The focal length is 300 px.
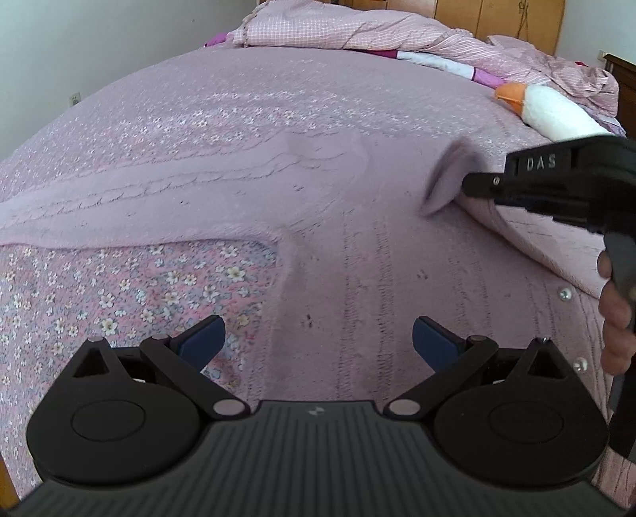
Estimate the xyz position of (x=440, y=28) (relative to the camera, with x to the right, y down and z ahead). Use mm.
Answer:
(443, -804, 792)

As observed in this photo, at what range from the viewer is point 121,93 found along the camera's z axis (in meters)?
0.472

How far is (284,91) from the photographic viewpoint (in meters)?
0.439

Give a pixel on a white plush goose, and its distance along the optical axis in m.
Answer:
[556, 113], 0.443 m

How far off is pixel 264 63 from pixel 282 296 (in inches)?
25.41

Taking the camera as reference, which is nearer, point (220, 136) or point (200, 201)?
point (200, 201)

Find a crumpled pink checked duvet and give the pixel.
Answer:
(357,30)

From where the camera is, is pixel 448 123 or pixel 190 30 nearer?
pixel 448 123

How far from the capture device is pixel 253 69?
22.01 inches

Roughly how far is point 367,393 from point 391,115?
39.2 cm

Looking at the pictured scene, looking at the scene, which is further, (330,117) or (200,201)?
(330,117)

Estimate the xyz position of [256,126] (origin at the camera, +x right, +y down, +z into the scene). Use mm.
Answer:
(-76, -151, 338)

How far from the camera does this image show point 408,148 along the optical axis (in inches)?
12.90

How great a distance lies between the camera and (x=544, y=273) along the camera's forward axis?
0.207 metres

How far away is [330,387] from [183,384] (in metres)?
0.096

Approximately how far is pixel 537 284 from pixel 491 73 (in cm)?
103.2

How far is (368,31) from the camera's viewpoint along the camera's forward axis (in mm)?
818

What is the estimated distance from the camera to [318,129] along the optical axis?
0.337 meters

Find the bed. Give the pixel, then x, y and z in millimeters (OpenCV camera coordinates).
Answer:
(119, 302), at (-132, 36, 163)

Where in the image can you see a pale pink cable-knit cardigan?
[357, 259]

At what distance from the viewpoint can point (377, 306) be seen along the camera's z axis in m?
0.179
